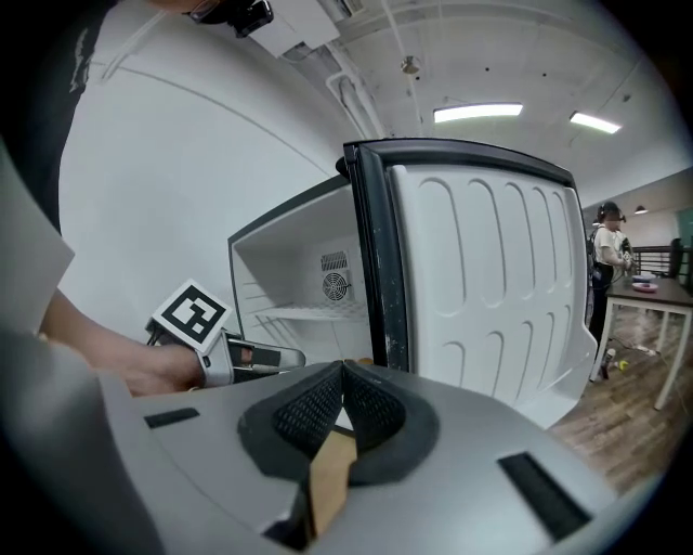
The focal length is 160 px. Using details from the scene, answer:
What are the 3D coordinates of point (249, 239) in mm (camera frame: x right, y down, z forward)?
(-222, -88, 331)

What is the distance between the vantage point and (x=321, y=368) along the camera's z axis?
0.096 metres

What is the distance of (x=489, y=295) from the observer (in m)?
0.143

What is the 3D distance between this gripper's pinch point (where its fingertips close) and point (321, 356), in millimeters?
460

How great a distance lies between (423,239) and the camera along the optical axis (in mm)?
144

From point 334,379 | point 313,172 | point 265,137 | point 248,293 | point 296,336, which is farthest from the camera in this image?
point 313,172

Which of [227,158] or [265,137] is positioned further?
[265,137]

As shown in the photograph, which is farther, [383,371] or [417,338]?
[417,338]

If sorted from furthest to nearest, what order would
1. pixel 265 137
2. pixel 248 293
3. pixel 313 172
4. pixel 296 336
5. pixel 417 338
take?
pixel 313 172
pixel 265 137
pixel 296 336
pixel 248 293
pixel 417 338

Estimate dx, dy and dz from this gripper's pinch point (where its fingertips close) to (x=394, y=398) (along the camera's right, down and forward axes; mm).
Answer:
(28, 2, -43)

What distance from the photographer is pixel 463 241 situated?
5.63 inches

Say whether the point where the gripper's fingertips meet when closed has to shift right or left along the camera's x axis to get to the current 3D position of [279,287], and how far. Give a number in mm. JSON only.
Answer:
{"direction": "left", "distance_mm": 203}

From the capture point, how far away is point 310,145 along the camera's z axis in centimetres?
118.7

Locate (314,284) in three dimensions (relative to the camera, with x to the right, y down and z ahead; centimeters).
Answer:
(-10.2, 2.0, 48.9)

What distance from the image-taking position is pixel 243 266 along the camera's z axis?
0.381m

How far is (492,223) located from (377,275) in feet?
0.470

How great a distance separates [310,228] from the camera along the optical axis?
0.325 metres

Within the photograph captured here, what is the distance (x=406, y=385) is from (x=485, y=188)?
8.23 inches

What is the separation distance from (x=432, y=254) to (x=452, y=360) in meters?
0.115

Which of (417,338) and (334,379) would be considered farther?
(417,338)

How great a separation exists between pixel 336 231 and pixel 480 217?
29.4cm

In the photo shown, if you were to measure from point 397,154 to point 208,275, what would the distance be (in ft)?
2.345

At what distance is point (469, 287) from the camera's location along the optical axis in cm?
14.5

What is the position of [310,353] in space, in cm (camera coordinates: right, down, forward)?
(-13.1, 26.2, 52.7)

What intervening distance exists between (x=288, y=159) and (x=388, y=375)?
1.313 metres

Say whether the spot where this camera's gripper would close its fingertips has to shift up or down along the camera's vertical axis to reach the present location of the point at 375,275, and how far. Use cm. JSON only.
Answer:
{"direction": "up", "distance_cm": 5.5}

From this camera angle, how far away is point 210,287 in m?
0.523
